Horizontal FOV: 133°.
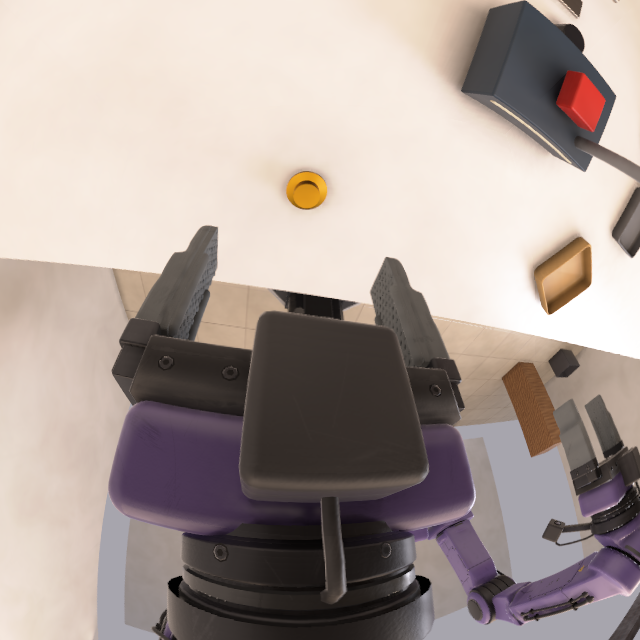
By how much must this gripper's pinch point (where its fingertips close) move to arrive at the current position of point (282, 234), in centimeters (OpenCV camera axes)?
(-2.5, -4.9, 10.2)

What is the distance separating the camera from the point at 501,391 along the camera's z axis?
261.5 cm

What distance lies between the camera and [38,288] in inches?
26.76

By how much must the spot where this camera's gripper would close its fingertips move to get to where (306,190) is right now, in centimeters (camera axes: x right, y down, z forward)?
(0.0, -7.2, 5.5)

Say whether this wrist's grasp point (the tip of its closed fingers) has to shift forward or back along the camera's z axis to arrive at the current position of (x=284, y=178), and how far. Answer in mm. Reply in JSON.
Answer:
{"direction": "forward", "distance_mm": 61}

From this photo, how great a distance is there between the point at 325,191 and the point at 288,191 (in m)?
0.03

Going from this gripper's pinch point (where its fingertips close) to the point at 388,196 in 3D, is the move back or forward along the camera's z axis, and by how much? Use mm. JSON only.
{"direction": "forward", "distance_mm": 76}

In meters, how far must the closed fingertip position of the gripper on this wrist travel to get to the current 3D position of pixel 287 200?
0.11

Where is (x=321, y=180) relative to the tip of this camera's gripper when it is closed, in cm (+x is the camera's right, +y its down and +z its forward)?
(1.3, -8.5, 6.0)

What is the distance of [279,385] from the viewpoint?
4.4cm

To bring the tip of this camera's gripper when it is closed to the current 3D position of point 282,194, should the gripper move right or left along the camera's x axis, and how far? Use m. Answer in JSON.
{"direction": "left", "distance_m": 0.022}

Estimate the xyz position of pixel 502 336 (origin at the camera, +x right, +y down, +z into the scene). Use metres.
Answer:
(1.464, 0.132, 1.867)

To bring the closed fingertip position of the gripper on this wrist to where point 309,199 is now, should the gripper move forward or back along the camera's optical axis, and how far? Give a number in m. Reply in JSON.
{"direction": "forward", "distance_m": 0.061}

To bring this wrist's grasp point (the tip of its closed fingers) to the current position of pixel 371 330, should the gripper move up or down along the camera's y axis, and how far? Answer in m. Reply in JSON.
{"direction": "down", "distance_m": 0.037}

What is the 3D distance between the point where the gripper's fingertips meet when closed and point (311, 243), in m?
0.12

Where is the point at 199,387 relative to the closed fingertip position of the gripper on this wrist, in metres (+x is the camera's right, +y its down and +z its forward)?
(-0.018, 0.051, -0.092)

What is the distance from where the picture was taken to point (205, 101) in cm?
15.8

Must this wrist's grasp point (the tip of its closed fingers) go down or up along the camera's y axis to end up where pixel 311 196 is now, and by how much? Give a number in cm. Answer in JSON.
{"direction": "up", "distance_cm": 6.8}

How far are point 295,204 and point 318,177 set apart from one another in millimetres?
33

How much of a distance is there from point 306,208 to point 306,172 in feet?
0.11
